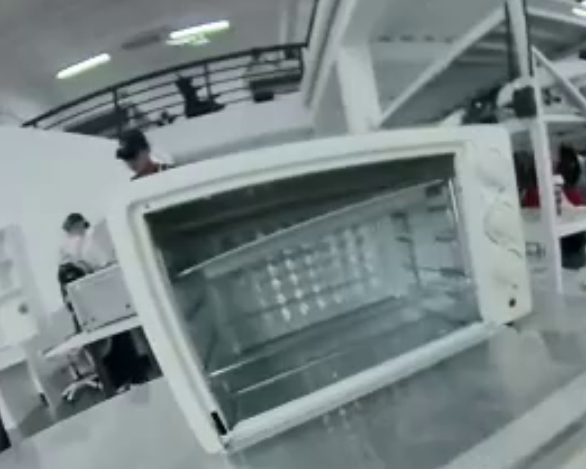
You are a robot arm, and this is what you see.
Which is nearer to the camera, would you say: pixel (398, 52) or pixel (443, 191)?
Pixel (443, 191), I think.
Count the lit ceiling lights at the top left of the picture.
There are two lit ceiling lights.
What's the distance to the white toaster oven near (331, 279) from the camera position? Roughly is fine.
Roughly 23 in.
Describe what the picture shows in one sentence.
A white toaster oven with a see-through front sits on a shiny surface in a large indoor workspace, with people and a railed upper level in the background.
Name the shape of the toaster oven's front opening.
Roughly rectangular
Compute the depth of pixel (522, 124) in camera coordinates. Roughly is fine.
Pixel (522, 124) sits about 39 in away.
